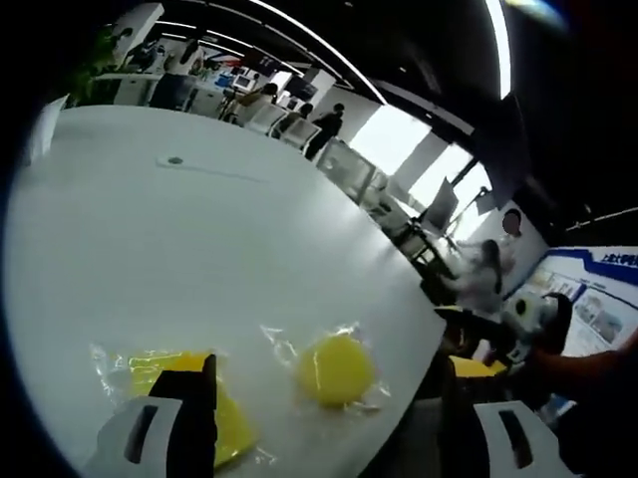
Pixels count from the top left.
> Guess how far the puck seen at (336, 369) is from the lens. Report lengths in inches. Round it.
around 8 inches
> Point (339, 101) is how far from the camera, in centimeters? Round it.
around 474 centimeters
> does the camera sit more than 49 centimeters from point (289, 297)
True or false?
false
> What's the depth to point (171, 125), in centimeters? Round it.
around 39 centimeters
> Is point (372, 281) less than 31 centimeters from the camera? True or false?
false
